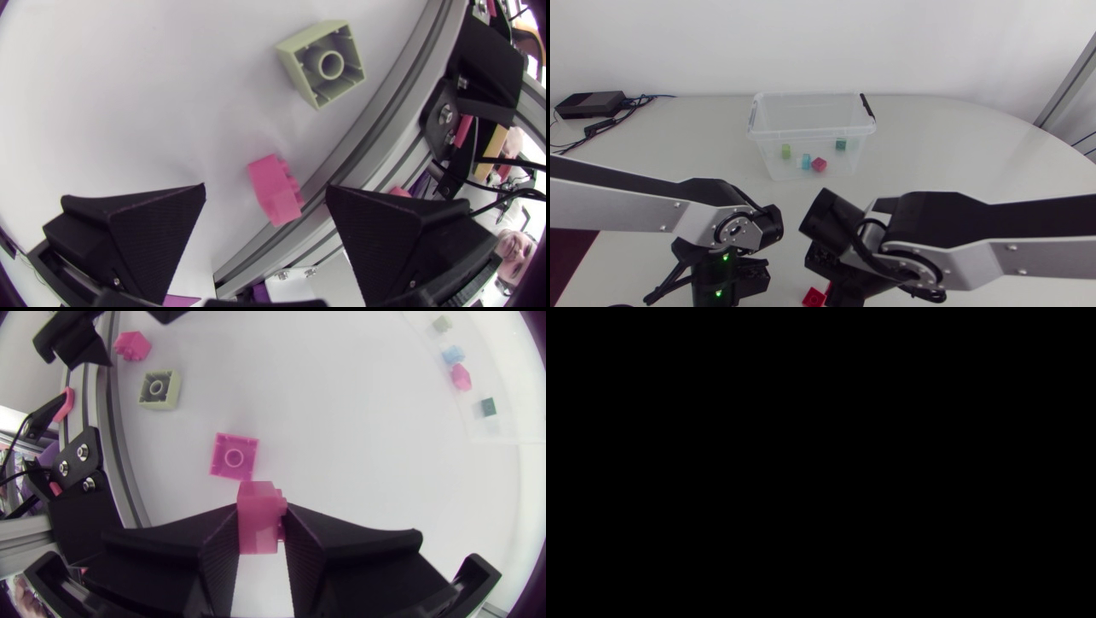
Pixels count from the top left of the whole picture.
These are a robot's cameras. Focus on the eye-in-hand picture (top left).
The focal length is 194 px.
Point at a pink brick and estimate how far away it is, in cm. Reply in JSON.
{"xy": [275, 189], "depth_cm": 9.9}
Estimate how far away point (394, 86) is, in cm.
10.5
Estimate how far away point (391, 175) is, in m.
0.110
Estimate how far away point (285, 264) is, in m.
0.140
